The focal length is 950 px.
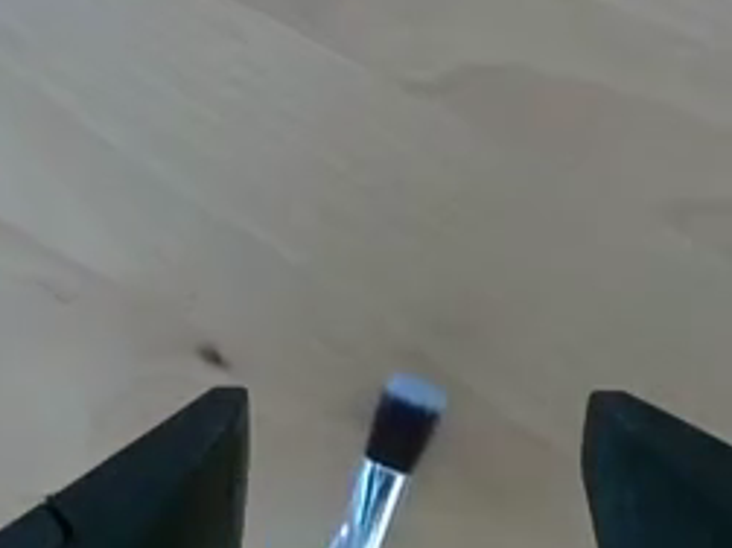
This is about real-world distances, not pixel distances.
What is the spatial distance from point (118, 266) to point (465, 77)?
5.9cm

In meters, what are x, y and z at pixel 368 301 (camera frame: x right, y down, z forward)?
(0.000, 0.004, 0.140)

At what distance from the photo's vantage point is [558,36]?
0.443 feet

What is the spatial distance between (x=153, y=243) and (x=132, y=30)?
32 millimetres

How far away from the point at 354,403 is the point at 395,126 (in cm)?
4.1

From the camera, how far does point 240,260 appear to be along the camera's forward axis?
0.14 metres

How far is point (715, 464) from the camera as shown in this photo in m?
0.09

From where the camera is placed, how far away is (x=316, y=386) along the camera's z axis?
142 mm

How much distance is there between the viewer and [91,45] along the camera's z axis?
0.463 feet

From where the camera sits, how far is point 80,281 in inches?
5.66

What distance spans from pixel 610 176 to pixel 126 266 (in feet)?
0.24

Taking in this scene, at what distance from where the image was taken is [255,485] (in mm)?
143

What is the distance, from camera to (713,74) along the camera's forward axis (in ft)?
0.44

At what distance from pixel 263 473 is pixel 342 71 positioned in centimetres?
6.1

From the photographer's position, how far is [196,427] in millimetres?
92

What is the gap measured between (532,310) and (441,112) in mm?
32

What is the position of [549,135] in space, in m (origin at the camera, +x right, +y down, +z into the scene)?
(0.026, -0.020, 0.136)

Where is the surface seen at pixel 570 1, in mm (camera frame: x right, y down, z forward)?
(29, -39, 135)
